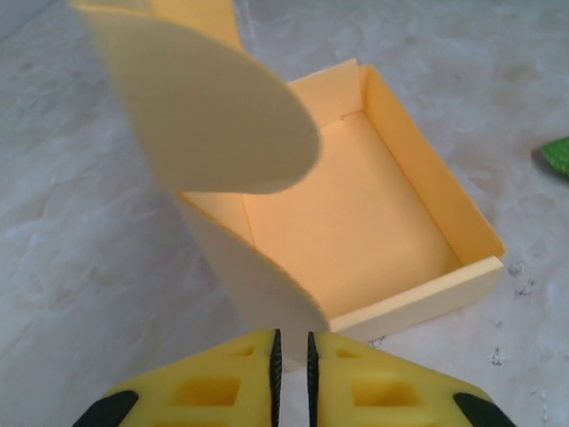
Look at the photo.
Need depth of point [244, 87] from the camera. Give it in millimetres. 67
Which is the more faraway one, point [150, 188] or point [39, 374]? point [150, 188]
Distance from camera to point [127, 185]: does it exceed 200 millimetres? Yes
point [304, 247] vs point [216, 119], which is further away point [304, 247]
